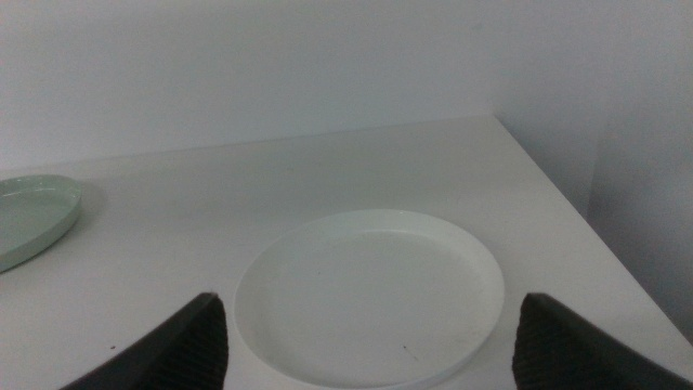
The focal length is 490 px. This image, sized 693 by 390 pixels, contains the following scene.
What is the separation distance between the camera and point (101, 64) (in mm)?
598

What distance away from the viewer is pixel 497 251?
387 mm

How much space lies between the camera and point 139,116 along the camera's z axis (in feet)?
2.073

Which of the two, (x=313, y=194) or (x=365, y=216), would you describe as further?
(x=313, y=194)

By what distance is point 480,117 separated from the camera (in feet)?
2.109

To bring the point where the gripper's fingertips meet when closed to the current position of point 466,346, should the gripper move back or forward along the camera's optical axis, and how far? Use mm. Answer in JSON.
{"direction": "forward", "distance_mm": 183}

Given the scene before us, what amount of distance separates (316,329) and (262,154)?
33.4 centimetres

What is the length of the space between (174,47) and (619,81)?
1.775ft

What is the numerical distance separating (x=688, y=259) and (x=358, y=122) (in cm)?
39.8

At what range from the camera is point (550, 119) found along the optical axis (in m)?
0.645

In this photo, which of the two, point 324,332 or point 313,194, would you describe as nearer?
point 324,332

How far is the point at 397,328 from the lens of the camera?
1.060ft

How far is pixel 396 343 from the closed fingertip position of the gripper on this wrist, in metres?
0.204

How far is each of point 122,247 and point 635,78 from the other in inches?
23.12

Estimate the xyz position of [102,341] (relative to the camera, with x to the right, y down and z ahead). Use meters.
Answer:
(-0.169, 0.103, 0.350)

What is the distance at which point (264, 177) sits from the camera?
0.562 meters

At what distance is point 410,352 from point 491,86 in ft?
1.384

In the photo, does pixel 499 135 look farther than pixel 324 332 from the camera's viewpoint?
Yes

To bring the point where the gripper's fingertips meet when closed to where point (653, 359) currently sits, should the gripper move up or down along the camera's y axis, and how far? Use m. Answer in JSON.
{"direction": "down", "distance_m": 0.060}

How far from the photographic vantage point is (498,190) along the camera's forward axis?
1.549 feet

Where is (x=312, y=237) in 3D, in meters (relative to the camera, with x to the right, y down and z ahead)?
(-0.023, 0.035, 0.418)

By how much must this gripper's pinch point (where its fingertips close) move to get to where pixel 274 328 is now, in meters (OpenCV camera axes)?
(-0.052, 0.058, 0.217)

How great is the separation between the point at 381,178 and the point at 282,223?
0.125 meters

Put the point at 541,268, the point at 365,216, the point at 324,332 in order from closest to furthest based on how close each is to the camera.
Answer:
the point at 324,332 → the point at 541,268 → the point at 365,216

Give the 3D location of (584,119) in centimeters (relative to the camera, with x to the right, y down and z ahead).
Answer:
(32.1, -10.2, 64.5)

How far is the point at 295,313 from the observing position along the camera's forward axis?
1.144ft

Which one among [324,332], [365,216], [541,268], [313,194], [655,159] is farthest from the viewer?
[655,159]
